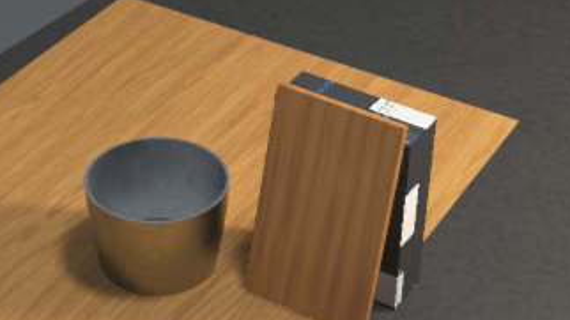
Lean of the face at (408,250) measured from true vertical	0 deg
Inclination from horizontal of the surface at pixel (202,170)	85 deg
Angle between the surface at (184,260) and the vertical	8 deg
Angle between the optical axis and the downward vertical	54 deg
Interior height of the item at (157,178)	5.7 cm
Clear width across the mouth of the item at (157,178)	8.3 cm
